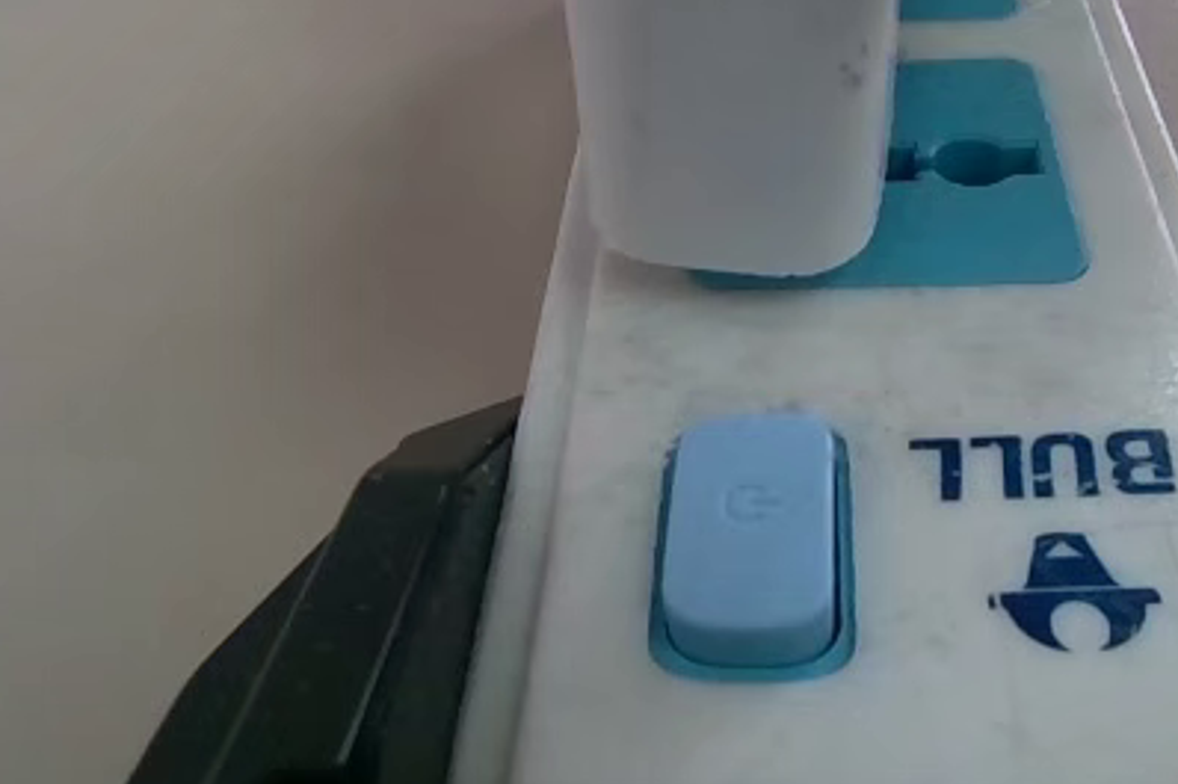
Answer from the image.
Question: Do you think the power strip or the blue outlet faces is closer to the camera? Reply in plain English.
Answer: Looks like the power strip.

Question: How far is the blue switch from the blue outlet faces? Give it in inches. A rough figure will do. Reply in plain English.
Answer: Approximately 2 inches.

